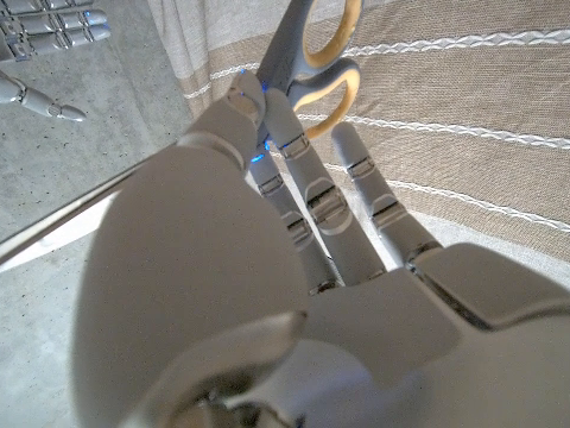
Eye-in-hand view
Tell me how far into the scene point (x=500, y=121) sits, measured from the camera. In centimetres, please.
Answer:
35.8 cm
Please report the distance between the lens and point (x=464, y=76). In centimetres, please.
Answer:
36.2 cm
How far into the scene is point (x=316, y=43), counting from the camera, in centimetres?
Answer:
50.7 cm
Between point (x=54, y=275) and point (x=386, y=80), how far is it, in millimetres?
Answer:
1028 mm
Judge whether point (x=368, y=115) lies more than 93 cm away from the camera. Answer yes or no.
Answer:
no
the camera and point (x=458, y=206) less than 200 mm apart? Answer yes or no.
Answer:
no
